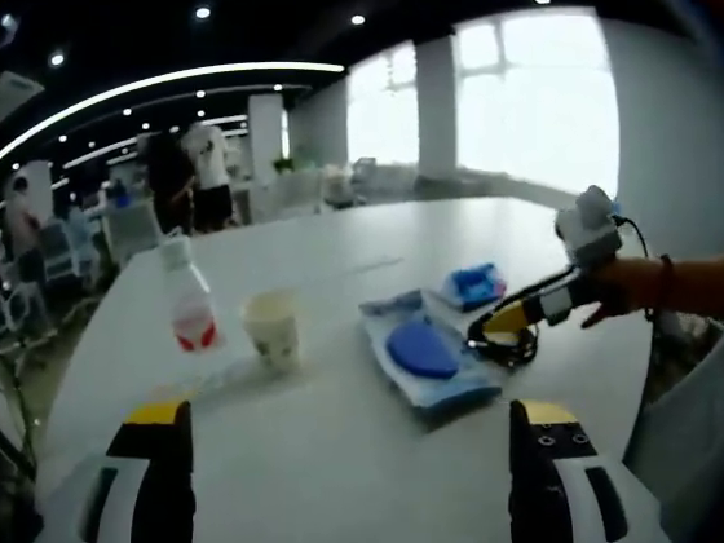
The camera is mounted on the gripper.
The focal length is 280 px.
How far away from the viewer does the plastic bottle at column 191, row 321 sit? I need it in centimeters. 23.5 centimeters
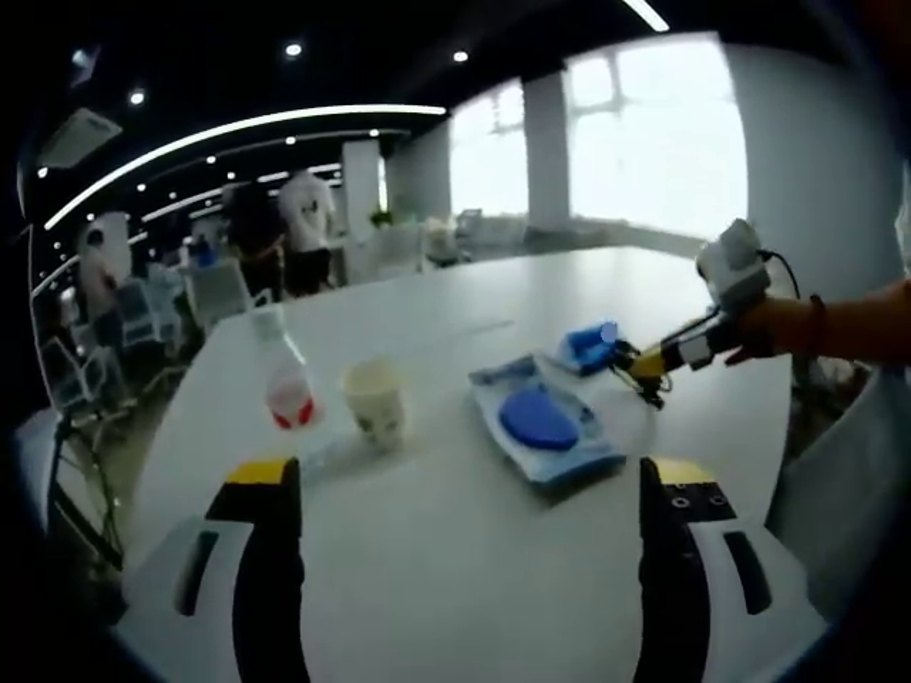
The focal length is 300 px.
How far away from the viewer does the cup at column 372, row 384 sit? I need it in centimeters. 31.8 centimeters
